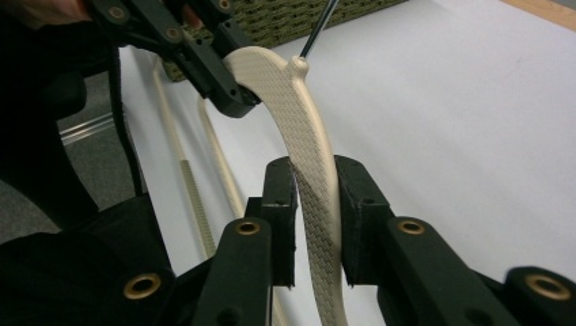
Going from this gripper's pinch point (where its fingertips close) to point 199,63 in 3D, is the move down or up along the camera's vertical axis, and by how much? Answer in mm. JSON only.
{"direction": "up", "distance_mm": 53}

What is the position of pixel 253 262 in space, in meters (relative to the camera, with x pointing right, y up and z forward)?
(-0.007, -0.020, 0.058)

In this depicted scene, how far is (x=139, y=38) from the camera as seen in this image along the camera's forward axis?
13.0cm

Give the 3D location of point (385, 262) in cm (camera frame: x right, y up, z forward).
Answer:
(2.3, -2.4, 7.0)

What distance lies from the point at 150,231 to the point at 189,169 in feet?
0.49

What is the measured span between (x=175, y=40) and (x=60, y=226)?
505 millimetres

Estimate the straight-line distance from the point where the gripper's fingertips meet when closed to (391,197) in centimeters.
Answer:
14.1

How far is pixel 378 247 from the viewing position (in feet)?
0.24

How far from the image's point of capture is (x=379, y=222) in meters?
0.07

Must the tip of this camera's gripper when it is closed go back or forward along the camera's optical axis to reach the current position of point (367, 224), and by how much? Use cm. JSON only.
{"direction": "back", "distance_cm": 4.0}

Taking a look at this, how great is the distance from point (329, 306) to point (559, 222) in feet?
0.73

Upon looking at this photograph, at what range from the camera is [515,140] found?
10.10 inches

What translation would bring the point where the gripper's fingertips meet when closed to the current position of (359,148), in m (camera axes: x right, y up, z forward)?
(0.055, 0.019, 0.149)

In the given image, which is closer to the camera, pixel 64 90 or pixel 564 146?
pixel 564 146

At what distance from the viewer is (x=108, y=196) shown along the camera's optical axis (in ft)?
3.53

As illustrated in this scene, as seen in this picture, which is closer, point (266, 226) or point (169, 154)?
point (266, 226)

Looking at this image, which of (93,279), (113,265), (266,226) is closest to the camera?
(266,226)

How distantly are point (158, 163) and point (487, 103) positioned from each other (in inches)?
12.52

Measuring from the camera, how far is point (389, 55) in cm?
34.2

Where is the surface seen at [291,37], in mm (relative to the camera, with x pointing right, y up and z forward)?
(5, 155, 365)

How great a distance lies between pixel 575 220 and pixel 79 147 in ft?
4.87

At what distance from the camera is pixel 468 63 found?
0.33 meters

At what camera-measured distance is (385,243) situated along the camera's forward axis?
0.07 metres

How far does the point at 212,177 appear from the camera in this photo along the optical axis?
25.5cm

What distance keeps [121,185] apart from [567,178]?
1209mm

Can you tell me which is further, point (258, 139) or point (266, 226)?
point (258, 139)

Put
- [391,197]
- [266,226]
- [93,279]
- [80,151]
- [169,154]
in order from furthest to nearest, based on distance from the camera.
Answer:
[80,151] → [93,279] → [169,154] → [391,197] → [266,226]
